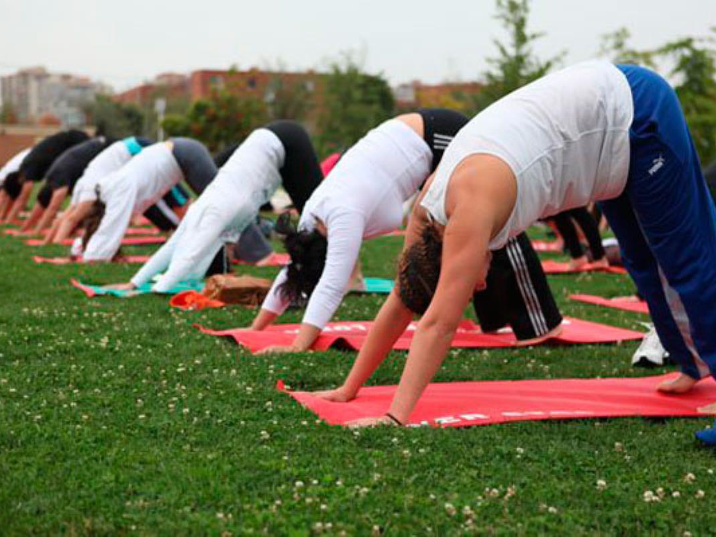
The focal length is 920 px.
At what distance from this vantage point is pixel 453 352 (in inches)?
242

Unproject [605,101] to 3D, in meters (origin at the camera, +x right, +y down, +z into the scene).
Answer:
(1.10, -0.74, 4.09)

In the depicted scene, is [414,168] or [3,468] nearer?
[3,468]

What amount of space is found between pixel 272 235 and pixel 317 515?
1319cm

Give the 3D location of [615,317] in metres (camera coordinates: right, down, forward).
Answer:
(2.14, 0.41, 7.66)

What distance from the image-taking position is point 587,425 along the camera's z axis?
4.15 metres

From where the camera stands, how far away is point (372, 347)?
4.40 m

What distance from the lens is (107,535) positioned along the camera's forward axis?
2798 millimetres

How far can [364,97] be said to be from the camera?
43624 millimetres

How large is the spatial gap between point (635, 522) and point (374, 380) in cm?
244

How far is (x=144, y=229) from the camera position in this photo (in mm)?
18092

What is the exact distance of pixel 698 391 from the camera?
4839 mm

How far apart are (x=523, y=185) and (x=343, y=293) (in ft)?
6.72

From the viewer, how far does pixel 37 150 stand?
1737 centimetres

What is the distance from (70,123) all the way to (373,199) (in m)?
77.8

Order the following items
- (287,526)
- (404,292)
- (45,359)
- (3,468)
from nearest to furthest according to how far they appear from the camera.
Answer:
(287,526), (3,468), (404,292), (45,359)

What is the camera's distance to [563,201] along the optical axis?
4134mm

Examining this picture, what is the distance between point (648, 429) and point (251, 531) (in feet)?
6.86

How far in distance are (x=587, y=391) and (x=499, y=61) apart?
26968 mm

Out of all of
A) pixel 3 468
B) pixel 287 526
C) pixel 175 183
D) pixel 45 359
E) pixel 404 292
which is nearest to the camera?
pixel 287 526

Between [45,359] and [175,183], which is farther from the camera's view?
[175,183]

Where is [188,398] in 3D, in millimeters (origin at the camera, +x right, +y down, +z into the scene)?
(-831, 638, 4537)
